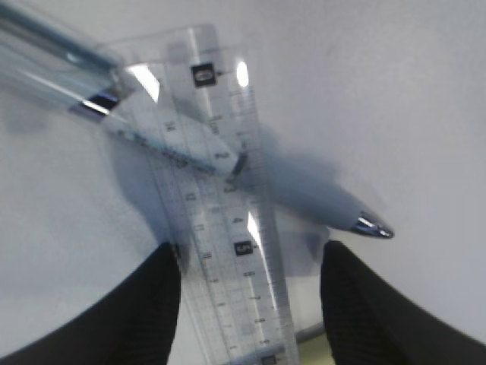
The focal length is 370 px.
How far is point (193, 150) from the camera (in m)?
0.091
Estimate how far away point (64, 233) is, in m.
0.109
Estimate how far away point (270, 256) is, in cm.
11.4
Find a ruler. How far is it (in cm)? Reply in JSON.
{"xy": [222, 218], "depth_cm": 10.7}
